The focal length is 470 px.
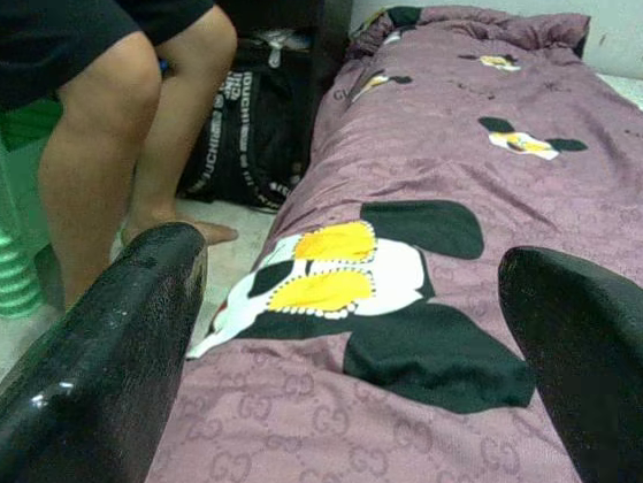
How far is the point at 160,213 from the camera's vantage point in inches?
37.19

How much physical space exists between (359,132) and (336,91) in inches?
24.21

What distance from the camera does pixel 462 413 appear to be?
22.3 cm

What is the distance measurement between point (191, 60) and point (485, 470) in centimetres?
81.4

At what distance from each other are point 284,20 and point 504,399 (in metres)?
0.991

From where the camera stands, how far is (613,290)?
0.240ft

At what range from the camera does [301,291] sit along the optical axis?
0.312m

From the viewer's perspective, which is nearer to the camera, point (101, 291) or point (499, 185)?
point (101, 291)

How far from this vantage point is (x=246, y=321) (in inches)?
11.52

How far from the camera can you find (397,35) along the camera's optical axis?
116.9cm

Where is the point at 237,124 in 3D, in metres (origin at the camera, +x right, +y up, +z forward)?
(-0.200, 0.279, 1.110)

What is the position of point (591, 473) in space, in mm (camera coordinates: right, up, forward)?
(42, -36, 74)

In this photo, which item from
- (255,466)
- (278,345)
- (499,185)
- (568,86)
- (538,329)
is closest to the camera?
(538,329)

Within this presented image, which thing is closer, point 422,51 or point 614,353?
point 614,353

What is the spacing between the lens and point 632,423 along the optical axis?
0.063m

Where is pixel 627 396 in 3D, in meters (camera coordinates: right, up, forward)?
(0.041, -0.021, 0.064)

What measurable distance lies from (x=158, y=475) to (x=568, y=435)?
0.178 metres

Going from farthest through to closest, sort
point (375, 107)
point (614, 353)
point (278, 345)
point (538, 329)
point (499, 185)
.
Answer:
point (375, 107) > point (499, 185) > point (278, 345) > point (538, 329) > point (614, 353)

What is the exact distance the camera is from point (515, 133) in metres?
0.645

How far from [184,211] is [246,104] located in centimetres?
30.3

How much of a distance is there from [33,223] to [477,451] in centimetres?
83.6

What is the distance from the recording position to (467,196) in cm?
45.6
